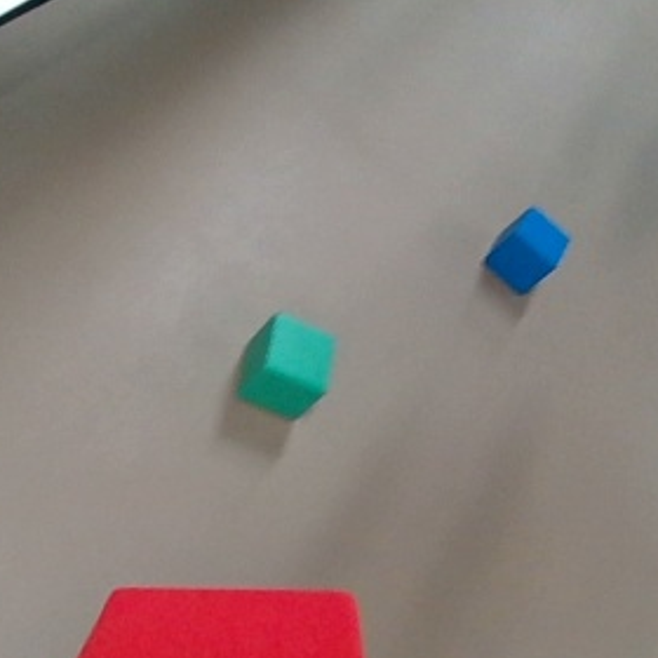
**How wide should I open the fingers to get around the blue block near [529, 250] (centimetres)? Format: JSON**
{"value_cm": 6.7}

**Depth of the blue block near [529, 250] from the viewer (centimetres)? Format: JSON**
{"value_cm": 82.0}

